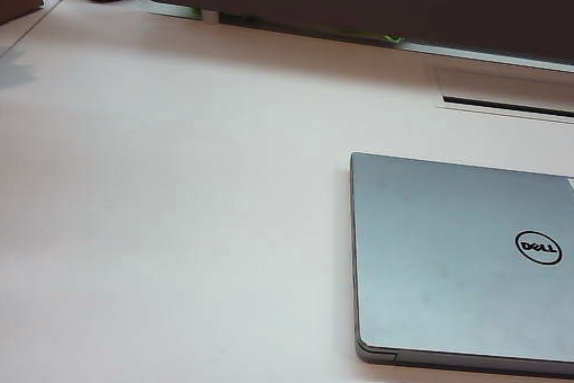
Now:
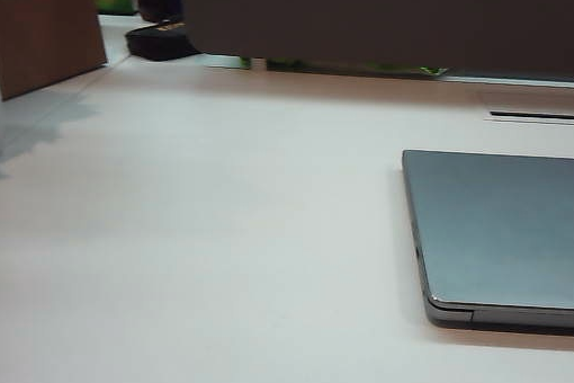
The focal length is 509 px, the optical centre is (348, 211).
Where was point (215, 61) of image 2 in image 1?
[162, 9]
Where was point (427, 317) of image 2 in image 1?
[356, 354]
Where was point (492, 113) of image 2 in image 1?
[445, 98]
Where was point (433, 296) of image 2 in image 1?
[362, 338]
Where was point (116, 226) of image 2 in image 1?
[59, 237]
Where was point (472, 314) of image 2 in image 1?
[395, 356]
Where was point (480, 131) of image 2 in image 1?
[431, 122]
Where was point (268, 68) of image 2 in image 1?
[221, 21]
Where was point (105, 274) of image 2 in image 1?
[50, 297]
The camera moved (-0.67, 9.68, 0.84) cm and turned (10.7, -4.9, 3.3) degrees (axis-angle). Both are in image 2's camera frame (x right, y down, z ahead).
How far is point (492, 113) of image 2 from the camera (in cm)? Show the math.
In image 1: (445, 98)
Lens distortion: small
Corrected for the turn = (445, 98) rotated by (-10.7, 4.9, -3.3) degrees = (484, 187)
Shift in y = 187 - 113 = 74 px
Pixels from centre = 187 - 211 = -24 px
Depth = (focal length · move down - pixels from centre · move ahead) / shift = (509 · 9.68 - (-24) · 0.84) / 74 = (4927.12 - (-20.16)) / 74 = 4947.28 / 74 = 66.9 cm
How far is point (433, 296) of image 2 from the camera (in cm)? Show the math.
In image 1: (362, 338)
Lens distortion: small
Corrected for the turn = (362, 338) rotated by (-10.7, 4.9, -3.3) degrees = (419, 444)
Shift in y = 444 - 296 = 148 px
Pixels from centre = 444 - 211 = 233 px
Depth = (focal length · move down - pixels from centre · move ahead) / shift = (509 · 9.68 - 233 · 0.84) / 148 = (4927.12 - 195.72) / 148 = 4731.4 / 148 = 32.0 cm
